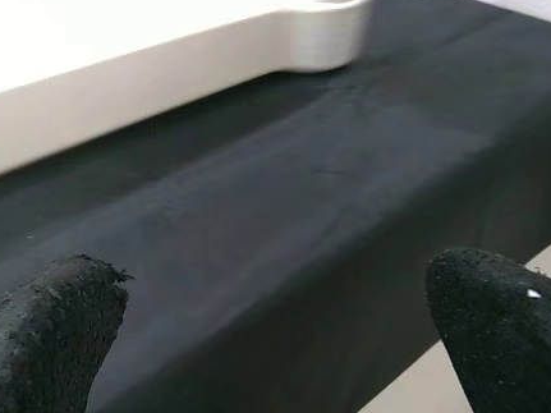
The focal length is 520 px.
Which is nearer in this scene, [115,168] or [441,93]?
[115,168]

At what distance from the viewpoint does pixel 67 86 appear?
0.248 meters

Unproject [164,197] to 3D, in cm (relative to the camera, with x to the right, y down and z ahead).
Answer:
(-5.1, -0.4, 23.3)

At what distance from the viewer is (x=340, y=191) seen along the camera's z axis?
0.809ft

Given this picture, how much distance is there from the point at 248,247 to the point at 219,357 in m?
0.050

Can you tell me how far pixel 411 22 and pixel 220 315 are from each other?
32.9 cm

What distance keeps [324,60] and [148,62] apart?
112mm

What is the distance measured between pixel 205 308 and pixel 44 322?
12.2 centimetres

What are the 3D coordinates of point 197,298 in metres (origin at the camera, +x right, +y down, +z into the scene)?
(-0.029, 0.035, 0.191)

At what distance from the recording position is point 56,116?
0.248 meters

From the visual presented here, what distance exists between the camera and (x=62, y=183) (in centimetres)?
23.7

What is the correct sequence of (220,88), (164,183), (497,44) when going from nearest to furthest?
(164,183) < (220,88) < (497,44)

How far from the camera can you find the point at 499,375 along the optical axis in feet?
0.262

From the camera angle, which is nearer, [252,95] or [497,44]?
[252,95]

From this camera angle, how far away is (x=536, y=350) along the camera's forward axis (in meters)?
0.072

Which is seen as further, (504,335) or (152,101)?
(152,101)

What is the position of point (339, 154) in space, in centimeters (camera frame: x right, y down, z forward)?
(3.2, -2.6, 27.0)

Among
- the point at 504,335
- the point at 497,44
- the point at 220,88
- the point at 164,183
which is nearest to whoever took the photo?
the point at 504,335

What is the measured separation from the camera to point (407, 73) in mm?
349

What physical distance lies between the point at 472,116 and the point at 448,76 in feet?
0.179

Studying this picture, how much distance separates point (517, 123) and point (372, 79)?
0.291 ft

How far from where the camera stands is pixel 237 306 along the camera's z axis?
193 mm

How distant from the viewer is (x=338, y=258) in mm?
220
